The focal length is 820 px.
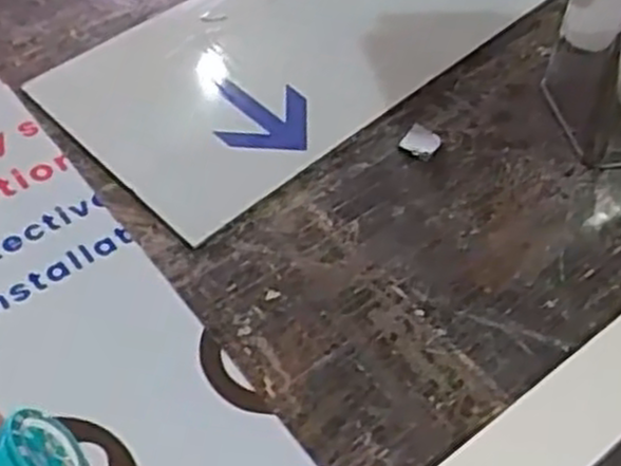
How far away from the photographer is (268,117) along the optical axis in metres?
0.623

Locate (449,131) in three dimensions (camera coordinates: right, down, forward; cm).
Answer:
(10.9, -7.9, 63.2)

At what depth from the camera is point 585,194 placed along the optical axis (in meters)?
0.594

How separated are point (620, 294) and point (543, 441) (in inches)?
5.66

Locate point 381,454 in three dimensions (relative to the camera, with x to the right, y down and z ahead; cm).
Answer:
(4.1, 12.6, 46.7)

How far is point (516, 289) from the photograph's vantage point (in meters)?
0.538

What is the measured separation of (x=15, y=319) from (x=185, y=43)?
271 millimetres

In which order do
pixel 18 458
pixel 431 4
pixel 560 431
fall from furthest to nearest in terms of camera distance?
pixel 431 4, pixel 560 431, pixel 18 458

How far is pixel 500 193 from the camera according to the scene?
0.593 meters

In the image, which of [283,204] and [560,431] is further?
[283,204]

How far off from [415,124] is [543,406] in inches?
9.79

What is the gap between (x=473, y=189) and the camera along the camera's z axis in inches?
23.46

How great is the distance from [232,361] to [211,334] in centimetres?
2.4

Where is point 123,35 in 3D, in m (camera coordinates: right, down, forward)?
(-0.155, -0.164, 0.677)

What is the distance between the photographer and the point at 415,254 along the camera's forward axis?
551mm

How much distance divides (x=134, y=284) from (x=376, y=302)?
0.514ft

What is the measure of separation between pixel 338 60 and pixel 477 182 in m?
0.163

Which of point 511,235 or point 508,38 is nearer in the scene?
point 511,235

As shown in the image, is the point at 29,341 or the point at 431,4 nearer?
the point at 29,341

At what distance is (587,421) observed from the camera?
452mm

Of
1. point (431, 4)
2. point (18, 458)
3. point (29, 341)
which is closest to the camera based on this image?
point (18, 458)

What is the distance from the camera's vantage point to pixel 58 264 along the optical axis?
1.753ft

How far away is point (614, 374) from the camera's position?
47.2 cm
